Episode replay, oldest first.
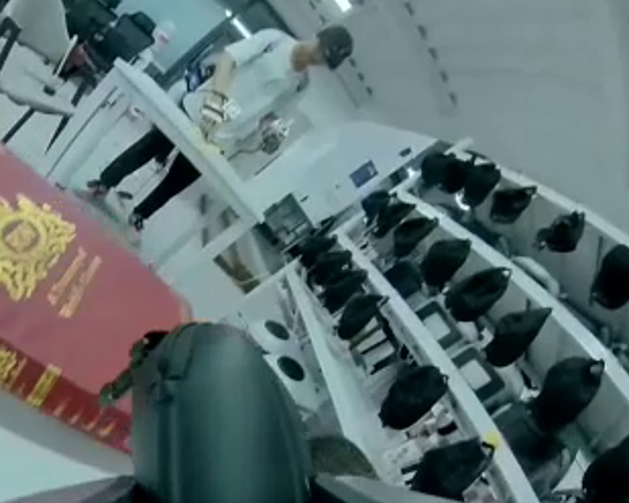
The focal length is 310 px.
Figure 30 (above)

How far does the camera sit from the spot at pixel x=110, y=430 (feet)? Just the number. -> 0.5
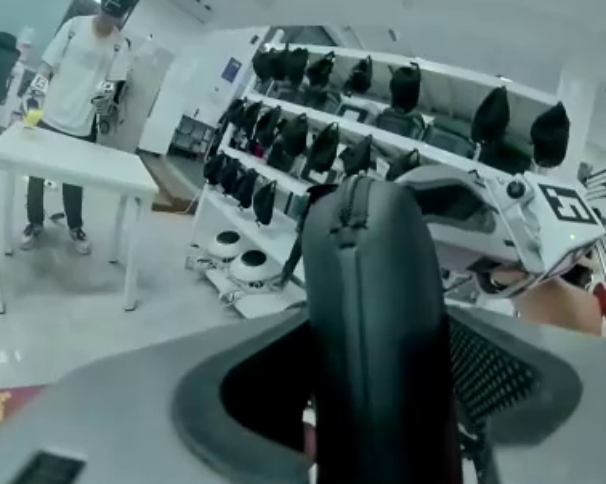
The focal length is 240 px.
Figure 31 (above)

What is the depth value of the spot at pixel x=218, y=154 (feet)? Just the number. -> 5.6
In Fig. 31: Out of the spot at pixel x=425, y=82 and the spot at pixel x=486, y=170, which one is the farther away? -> spot at pixel x=425, y=82
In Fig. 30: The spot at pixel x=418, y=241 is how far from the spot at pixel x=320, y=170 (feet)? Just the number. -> 12.1
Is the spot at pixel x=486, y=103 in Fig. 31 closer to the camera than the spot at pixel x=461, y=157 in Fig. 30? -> Yes.
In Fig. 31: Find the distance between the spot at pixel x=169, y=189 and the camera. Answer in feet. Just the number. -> 9.6
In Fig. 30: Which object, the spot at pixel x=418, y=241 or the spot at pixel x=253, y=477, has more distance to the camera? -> spot at pixel x=418, y=241
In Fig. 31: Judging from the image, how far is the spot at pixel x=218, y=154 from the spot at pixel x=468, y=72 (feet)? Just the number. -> 5.5
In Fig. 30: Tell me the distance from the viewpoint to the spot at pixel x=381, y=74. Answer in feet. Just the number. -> 13.2
